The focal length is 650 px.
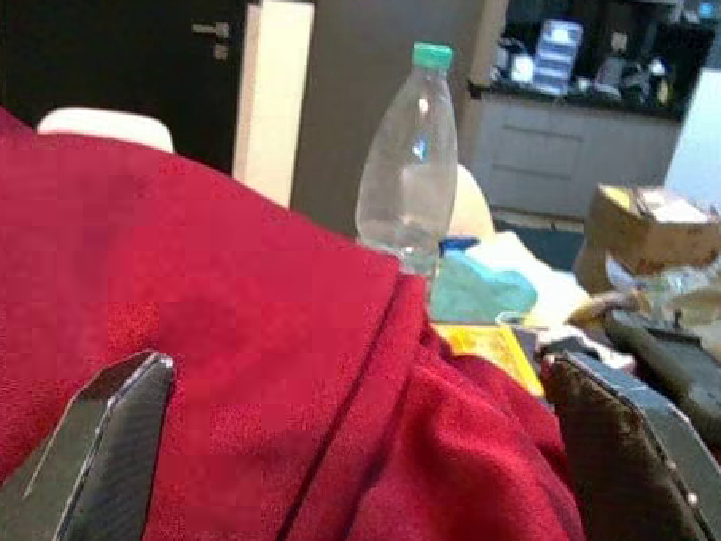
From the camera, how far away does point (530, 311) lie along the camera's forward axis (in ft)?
3.790

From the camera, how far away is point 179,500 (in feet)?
0.336

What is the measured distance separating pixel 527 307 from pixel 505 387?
3.337ft

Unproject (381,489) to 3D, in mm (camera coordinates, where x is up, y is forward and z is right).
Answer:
(-42, 124, 4)

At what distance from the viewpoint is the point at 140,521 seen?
0.084m

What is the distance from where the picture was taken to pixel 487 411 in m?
0.127

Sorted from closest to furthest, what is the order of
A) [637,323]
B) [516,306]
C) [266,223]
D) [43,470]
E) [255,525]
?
[43,470], [255,525], [266,223], [637,323], [516,306]

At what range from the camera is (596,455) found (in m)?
0.095

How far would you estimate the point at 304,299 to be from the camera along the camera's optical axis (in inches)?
4.89

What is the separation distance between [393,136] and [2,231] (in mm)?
437

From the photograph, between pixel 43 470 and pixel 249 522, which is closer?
pixel 43 470

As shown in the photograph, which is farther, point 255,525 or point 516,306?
point 516,306

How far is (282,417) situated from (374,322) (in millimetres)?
29

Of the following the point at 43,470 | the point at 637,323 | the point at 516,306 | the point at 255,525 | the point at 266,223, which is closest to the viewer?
the point at 43,470

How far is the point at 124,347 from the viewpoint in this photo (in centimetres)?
11.2

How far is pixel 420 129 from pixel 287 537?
44.8cm

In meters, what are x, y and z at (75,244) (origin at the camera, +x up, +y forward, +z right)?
(0.005, 0.116, -0.052)

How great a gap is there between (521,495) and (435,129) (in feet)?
1.435

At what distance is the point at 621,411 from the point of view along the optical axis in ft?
0.296

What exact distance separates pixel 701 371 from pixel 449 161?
1.120 ft

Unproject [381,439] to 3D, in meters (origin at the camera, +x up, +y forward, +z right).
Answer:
(-0.030, 0.114, 0.004)

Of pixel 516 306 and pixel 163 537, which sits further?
pixel 516 306

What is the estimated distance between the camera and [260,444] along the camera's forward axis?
10.4 centimetres
